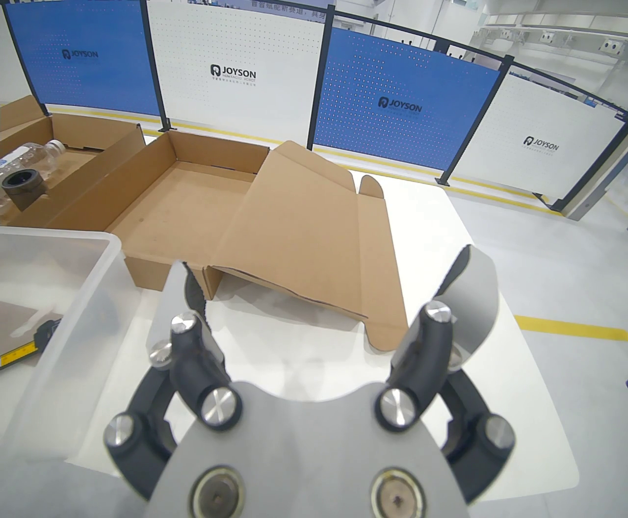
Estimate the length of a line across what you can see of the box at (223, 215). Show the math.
Real size ≈ 47.8 cm
Endpoints: (95, 182), (395, 261)
Apparent size = √((395 − 95)² + (261 − 182)²) = 310 px
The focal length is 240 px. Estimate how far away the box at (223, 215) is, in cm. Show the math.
Distance = focal length × real size ÷ apparent size = 240 × 47.8 ÷ 310 = 37.0 cm
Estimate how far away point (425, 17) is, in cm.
211.7
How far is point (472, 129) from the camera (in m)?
2.071
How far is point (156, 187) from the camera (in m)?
0.432
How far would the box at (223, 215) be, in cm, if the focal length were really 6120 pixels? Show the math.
Distance = focal length × real size ÷ apparent size = 6120 × 47.8 ÷ 310 = 943.7 cm
